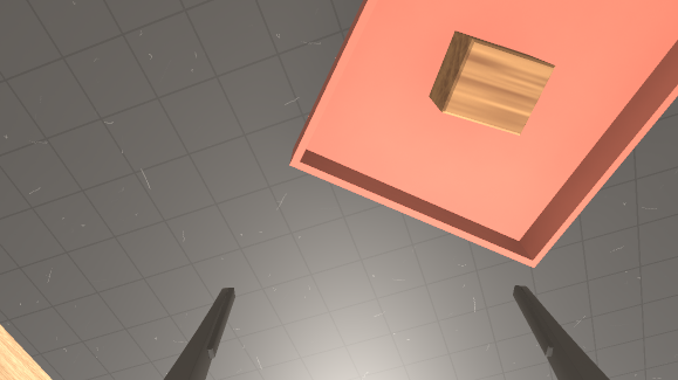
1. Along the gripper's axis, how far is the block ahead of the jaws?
0.098 metres
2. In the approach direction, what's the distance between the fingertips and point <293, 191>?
0.134 metres
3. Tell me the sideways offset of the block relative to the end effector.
0.065 metres right
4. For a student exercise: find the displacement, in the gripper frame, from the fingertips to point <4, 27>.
0.204 metres left, 0.078 metres up and 0.129 metres forward
